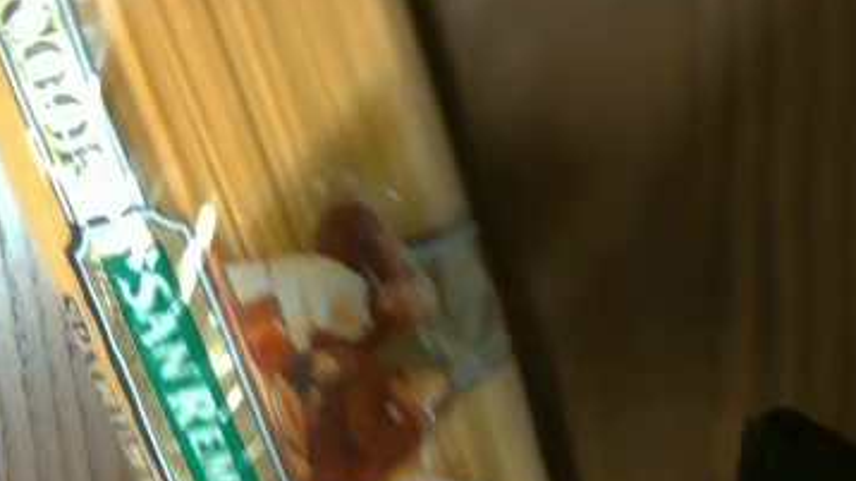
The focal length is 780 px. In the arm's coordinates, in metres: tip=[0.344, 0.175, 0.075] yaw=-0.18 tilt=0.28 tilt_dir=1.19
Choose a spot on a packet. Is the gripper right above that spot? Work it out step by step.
Packet: at (218, 223)
Going straight down, the gripper lands at: (344, 294)
Gap right in the image: about -0.024 m
Gap up in the image: about 0.014 m
Image right, in the arm's axes = (cos(yaw), sin(yaw)) = (cos(-0.18), sin(-0.18)) = (0.984, -0.179)
Image up, in the arm's axes = (-sin(yaw), cos(yaw)) = (0.179, 0.984)
Move = gap right * image right + gap up * image up = -0.024 * (0.984, -0.179) + 0.014 * (0.179, 0.984) = (-0.021, 0.018) m
Target = tip + move = (0.344, 0.175) + (-0.021, 0.018) = (0.323, 0.193) m
Distance to move = sqrt((-0.021)^2 + 0.018^2) = 0.028 m
Lined up (within 0.02 m)? 0.028 >= 0.02, so no
